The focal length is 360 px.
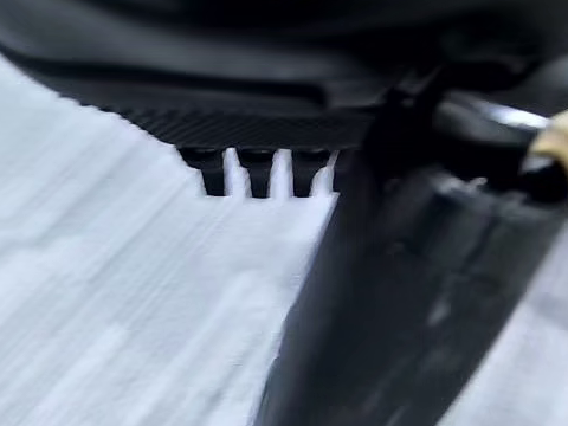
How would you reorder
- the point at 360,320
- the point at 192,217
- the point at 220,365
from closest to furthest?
the point at 360,320, the point at 220,365, the point at 192,217

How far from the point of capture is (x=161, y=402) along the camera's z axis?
539 mm

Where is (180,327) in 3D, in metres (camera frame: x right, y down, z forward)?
(-0.178, 0.196, 0.596)

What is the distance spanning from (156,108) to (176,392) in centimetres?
59.9

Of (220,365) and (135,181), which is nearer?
(220,365)

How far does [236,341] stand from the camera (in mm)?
588

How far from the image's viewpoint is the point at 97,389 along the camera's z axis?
54.4 cm

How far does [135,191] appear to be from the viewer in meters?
0.721

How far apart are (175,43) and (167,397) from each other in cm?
61.3

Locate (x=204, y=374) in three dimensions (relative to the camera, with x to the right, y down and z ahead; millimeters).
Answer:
(-131, 264, 562)

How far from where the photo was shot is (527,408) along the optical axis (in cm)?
56.4

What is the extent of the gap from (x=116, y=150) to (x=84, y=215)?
0.515 feet

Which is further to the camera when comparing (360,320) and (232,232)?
(232,232)

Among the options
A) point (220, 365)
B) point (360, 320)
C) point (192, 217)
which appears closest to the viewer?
point (360, 320)

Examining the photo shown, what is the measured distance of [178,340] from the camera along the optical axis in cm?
58.6

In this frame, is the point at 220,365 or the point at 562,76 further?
the point at 220,365

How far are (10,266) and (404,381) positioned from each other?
30.39 inches

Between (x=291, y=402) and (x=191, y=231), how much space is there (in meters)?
0.637

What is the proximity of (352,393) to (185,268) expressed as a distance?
2.018ft

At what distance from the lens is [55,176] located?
730 millimetres

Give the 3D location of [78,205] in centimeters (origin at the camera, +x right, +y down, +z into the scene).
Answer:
(-40.0, -1.3, 70.1)

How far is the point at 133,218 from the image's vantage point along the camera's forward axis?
0.692 m

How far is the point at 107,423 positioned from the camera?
0.522m
